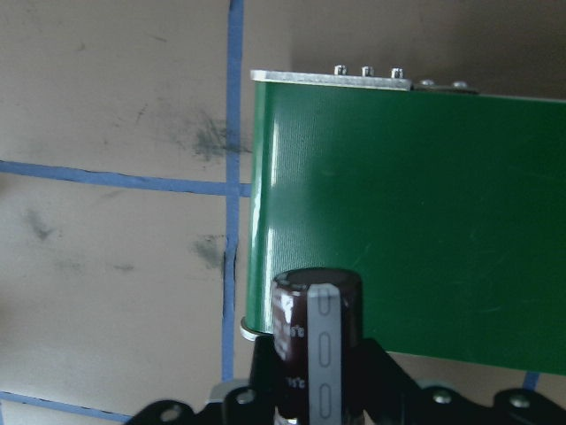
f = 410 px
what's the in-plane offset to the capacitor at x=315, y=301 from the tool tip's line
Give it in cm.
Shift 0.4 centimetres to the left and 3.6 centimetres up.
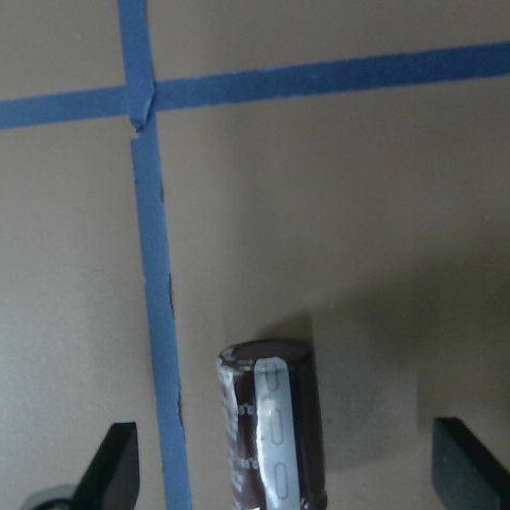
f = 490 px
what's the in-plane offset to the capacitor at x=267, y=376 from the tool tip's line
Give it in cm.
Shift 0.6 centimetres to the left and 2.6 centimetres up.
